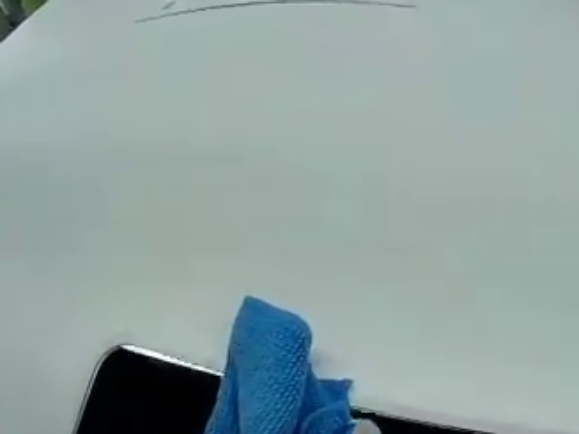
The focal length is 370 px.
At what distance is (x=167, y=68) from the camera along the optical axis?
26.8cm

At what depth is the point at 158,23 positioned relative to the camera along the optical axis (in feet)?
1.081

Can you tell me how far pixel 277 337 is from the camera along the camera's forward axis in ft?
0.344

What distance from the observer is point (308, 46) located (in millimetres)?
259

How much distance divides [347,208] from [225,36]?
200mm

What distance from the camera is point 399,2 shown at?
298 millimetres

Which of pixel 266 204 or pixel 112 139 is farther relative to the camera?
pixel 112 139

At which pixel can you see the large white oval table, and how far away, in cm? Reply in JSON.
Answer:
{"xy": [362, 162], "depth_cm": 18.9}

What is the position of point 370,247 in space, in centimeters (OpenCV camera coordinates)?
(3.6, 1.2, 16.1)

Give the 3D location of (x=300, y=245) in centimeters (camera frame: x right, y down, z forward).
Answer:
(0.5, 1.2, 16.5)

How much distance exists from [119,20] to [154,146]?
276 mm

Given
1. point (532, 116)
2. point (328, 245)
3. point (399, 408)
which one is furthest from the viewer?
point (532, 116)

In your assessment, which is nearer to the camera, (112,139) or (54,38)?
(112,139)

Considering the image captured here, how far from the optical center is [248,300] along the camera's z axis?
0.394 ft

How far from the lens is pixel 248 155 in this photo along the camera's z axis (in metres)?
0.200

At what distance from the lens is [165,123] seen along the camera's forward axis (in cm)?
22.7

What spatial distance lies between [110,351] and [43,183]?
14.3 cm

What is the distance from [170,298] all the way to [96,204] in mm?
84
